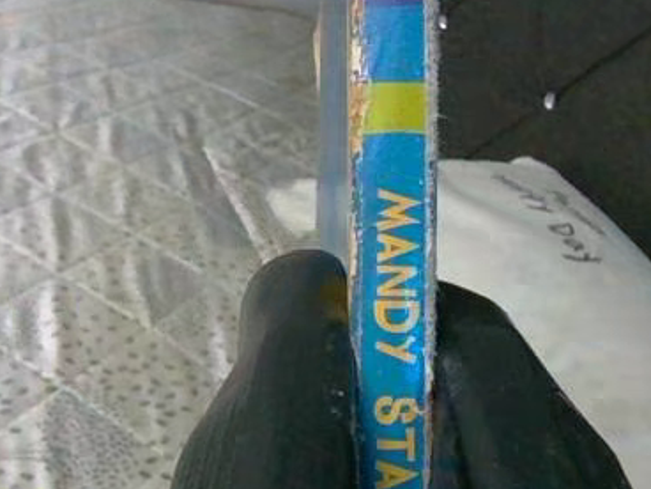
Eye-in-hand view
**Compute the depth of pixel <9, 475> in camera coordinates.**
roughly 46 cm

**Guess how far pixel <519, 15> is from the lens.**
roughly 85 cm

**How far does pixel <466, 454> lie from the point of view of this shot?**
roughly 6 cm

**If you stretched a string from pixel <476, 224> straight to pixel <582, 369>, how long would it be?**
roughly 16 cm

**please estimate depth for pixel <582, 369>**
roughly 45 cm

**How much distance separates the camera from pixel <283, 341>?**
roughly 7 cm

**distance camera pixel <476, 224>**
roughly 58 cm

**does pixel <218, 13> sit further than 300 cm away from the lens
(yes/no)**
no

